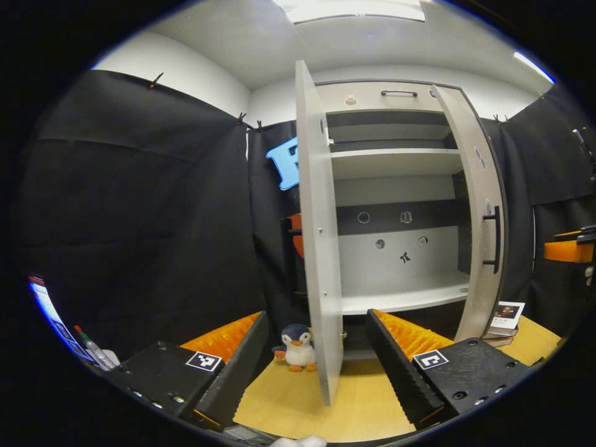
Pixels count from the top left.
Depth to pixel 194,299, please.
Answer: I'd estimate 76.5 cm.
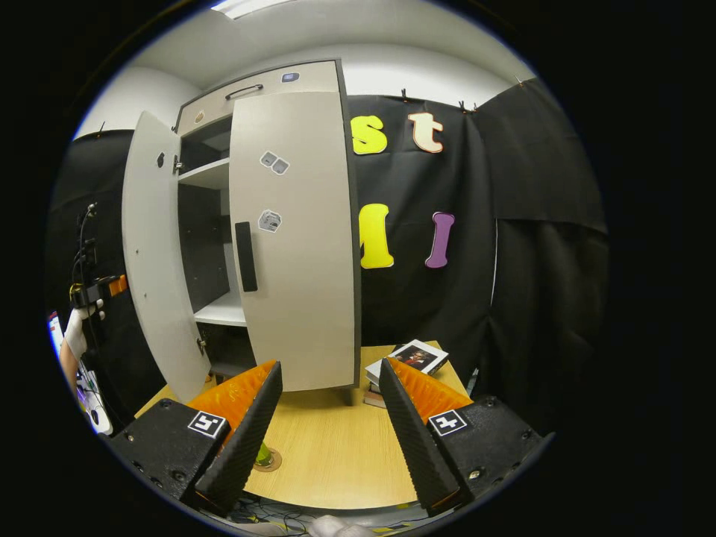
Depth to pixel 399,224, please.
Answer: I'd estimate 98.1 cm.
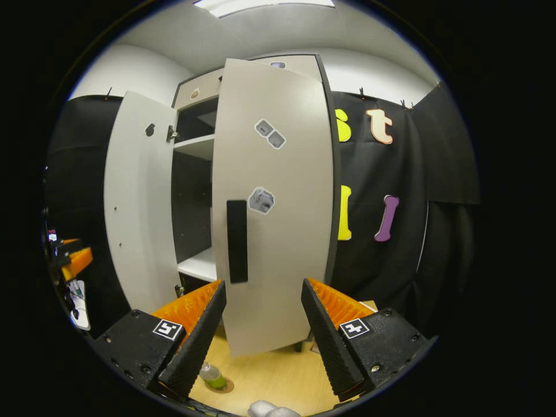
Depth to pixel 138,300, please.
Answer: I'd estimate 30.5 cm.
